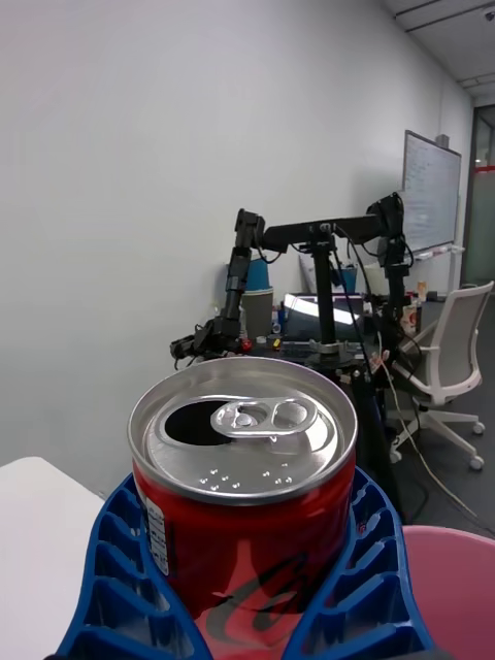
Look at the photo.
- At which pixel can you see the black articulated rig, and how far away, in feet? If something is missing from the image, reply 'NOT_FOUND'.
- x=325, y=289, 2.7 feet
- Where in the image do you see a wall-mounted whiteboard, and how far from the camera (in feet)? If something is missing from the image, reply 'NOT_FOUND'.
- x=427, y=193, 11.2 feet
- What's the depth to point x=85, y=308, in feet?
- 4.9 feet
- Locate a white swivel chair and estimate the distance from the camera (feet). If something is missing from the image, reply 'NOT_FOUND'.
- x=450, y=361, 6.9 feet
- What's the camera depth reading for point x=348, y=96, in feet?
- 9.2 feet
- What distance is there between the white wall at x=155, y=186 and point x=81, y=244, in feet? If something is missing from the image, reply 'NOT_FOUND'.
- 1.4 feet
